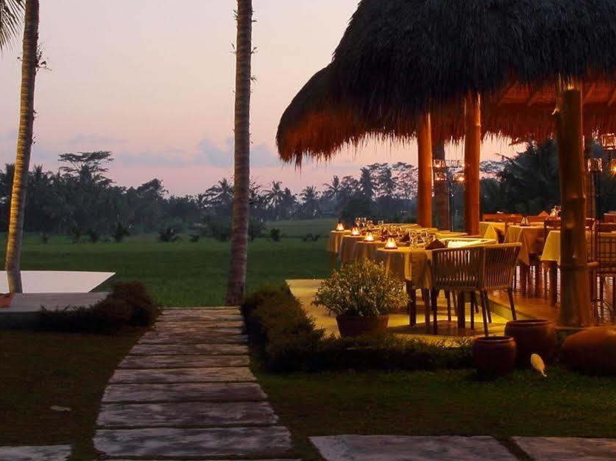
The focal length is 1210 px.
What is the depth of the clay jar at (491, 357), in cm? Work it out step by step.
Opposite edges: (470, 354), (517, 354)
Actual span ≈ 27.4 cm
Span in the image = 517 - 470 = 47 px
Depth = focal length * actual span / span in the image = 1210 * 27.4 / 47 = 705.4 cm
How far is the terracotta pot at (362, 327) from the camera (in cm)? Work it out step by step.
Opposite edges: (337, 326), (388, 326)
Actual span ≈ 37.6 cm
Span in the image = 388 - 337 = 51 px
Depth = focal length * actual span / span in the image = 1210 * 37.6 / 51 = 892.1 cm
